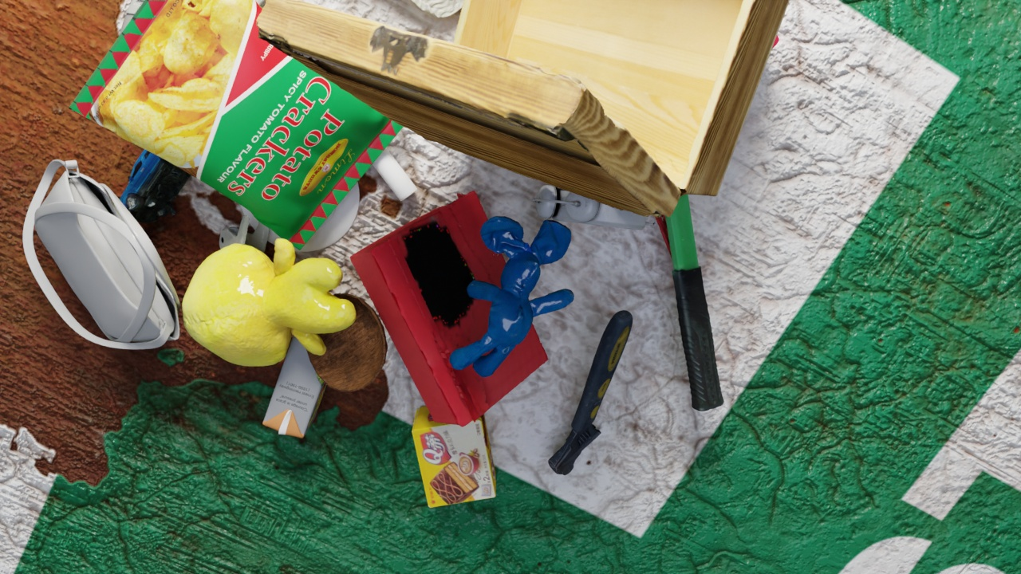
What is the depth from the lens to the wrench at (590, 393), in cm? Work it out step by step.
Opposite edges: (631, 314), (562, 474)
Physical span across the line of sight ≈ 19.6 cm
Span in the image = √((631 − 562)² + (474 − 314)²) = 174 px
Focal length ≈ 730 px
Depth = focal length × physical span / span in the image = 730 × 19.6 / 174 = 82.2 cm
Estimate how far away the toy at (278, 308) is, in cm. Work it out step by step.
Opposite edges: (181, 309), (355, 309)
Physical span across the line of sight ≈ 17.9 cm
Span in the image = 355 − 181 = 174 px
Depth = focal length × physical span / span in the image = 730 × 17.9 / 174 = 75.1 cm
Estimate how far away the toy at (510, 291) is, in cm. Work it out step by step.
Opposite edges: (516, 221), (479, 375)
Physical span across the line of sight ≈ 15.2 cm
Span in the image = √((516 − 479)² + (375 − 221)²) = 158 px
Depth = focal length × physical span / span in the image = 730 × 15.2 / 158 = 70.2 cm
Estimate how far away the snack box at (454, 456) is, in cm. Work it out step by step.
Opposite edges: (428, 411), (428, 506)
Physical span across the line of sight ≈ 11.4 cm
Span in the image = 506 − 411 = 95 px
Depth = focal length × physical span / span in the image = 730 × 11.4 / 95 = 87.6 cm
